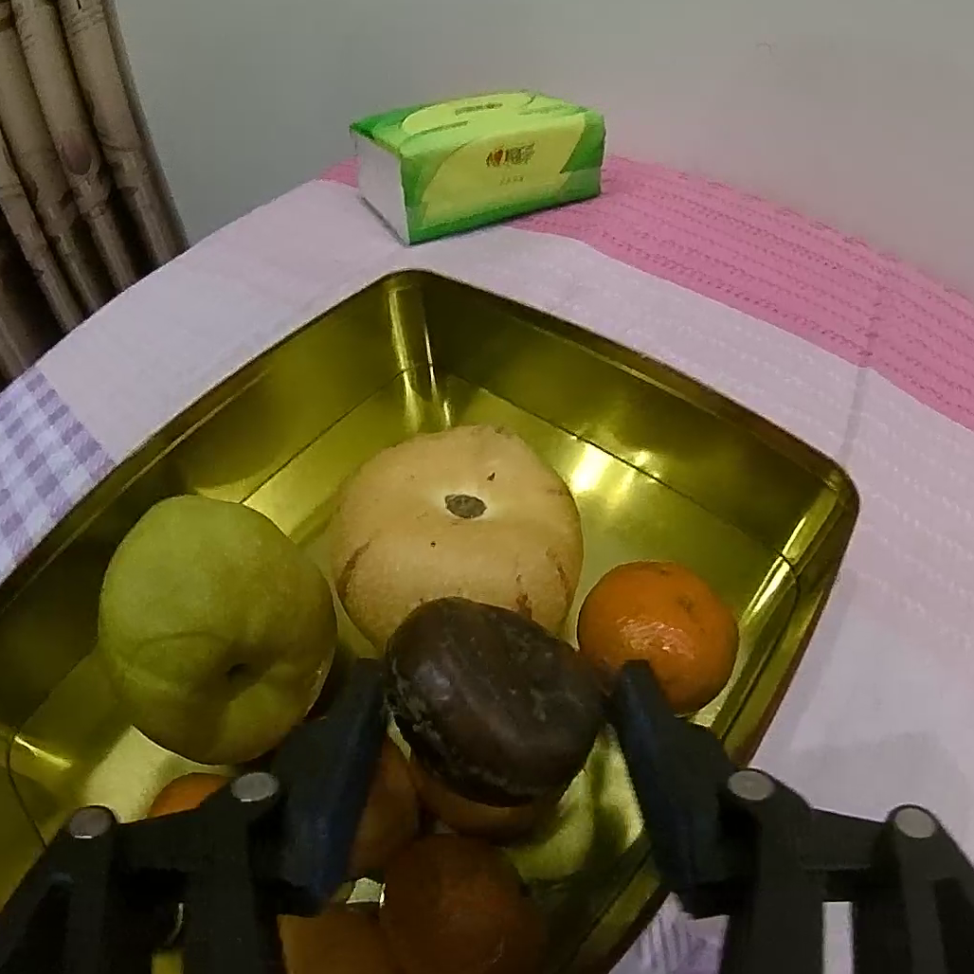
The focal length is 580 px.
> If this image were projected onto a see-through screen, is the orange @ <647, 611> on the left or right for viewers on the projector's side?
Right.
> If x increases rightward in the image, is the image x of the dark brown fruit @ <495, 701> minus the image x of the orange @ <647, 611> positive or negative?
Negative.
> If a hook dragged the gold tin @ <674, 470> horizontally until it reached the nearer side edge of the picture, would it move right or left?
Right.
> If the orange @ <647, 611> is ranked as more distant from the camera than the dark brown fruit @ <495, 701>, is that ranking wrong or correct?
Correct.
